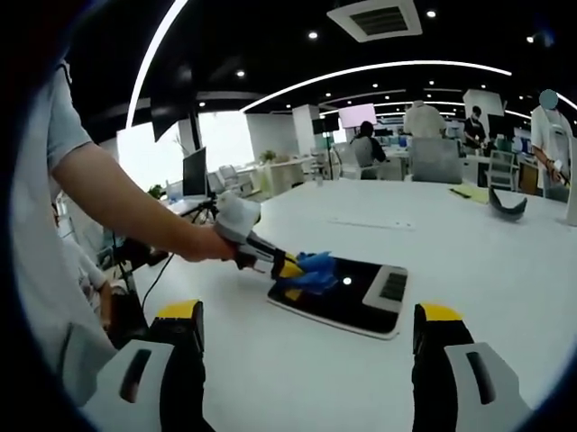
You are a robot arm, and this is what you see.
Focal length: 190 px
**Question:** Any idea how far pixel (196,241) is from pixel (252,112)? (in centimeters)
**Answer:** 624 cm

**Question:** So how far is pixel (277,147) from pixel (286,103)? (in centimeters)
**Answer:** 156 cm

**Question:** Find the real distance, not the image one, between pixel (206,254) and pixel (380,106). (in centimeters)
**Answer:** 698 cm

**Question:** Give the depth of pixel (206,254) relative to the camera. (in centimeters)
**Answer:** 29 cm

**Question:** How far back from the lens is pixel (244,111)? (in centimeters)
**Answer:** 496 cm

**Question:** Camera-to-pixel (380,106) range? (in centimeters)
**Answer:** 524 cm

**Question:** Checking: how far is pixel (286,103) from my camera right now? (in centimeters)
**Answer:** 536 cm

**Question:** hey which is further back, pixel (277,147) or pixel (196,241)
**Answer:** pixel (277,147)

